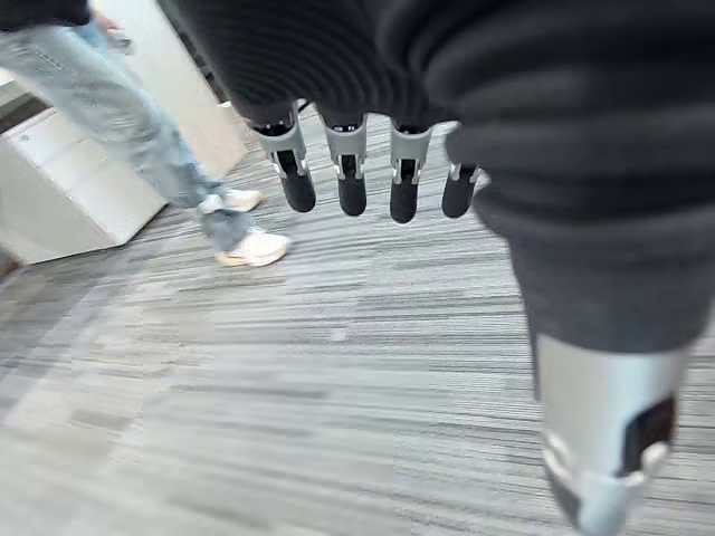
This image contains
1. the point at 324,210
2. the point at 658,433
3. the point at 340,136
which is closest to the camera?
the point at 658,433

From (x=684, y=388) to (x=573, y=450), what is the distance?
1.367 feet

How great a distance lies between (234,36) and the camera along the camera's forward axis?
70mm

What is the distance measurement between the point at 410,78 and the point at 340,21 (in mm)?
18

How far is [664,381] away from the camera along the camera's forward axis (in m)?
0.062

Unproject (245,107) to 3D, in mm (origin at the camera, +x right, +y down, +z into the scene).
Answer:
(-32, -49, 94)

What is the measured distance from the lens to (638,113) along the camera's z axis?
0.045 m

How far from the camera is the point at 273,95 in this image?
8.7 cm

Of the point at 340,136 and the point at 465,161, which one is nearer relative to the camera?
the point at 465,161

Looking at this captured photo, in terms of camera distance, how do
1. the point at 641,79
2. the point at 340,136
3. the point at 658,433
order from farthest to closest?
the point at 340,136, the point at 658,433, the point at 641,79

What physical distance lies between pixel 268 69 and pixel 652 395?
101 millimetres

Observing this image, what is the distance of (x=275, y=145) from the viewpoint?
13.3 cm

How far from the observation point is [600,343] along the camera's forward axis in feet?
0.202

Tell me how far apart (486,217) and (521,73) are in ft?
0.081

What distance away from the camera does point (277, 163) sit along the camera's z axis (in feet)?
0.479

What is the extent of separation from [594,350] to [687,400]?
425mm

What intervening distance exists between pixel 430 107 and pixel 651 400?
0.079m

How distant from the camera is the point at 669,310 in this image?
5.6 cm

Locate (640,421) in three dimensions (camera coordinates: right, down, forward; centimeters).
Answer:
(5.2, 2.5, 6.6)

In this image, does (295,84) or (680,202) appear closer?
(680,202)

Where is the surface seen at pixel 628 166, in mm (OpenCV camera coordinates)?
(36, -17, 48)

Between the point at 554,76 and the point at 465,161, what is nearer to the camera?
the point at 554,76

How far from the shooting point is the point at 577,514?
0.082 meters
